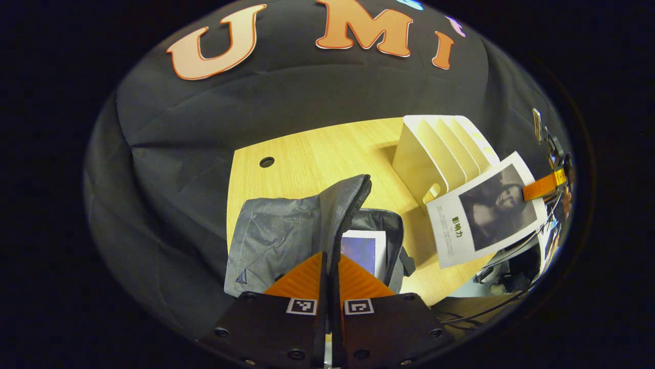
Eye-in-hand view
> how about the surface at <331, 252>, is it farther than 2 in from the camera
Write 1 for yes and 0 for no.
1
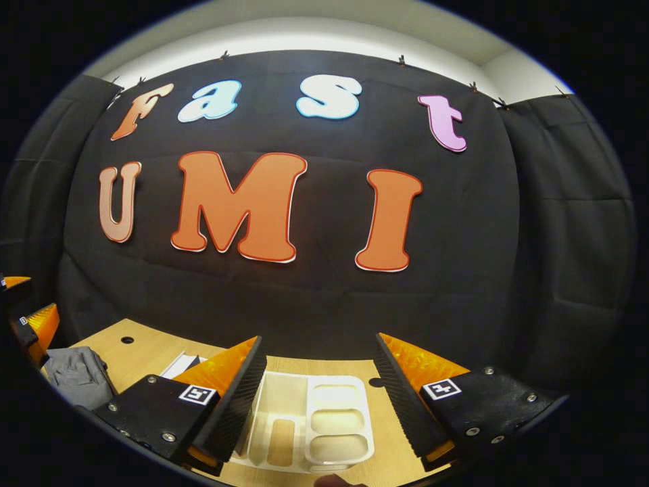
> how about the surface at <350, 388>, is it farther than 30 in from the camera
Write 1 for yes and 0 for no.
0
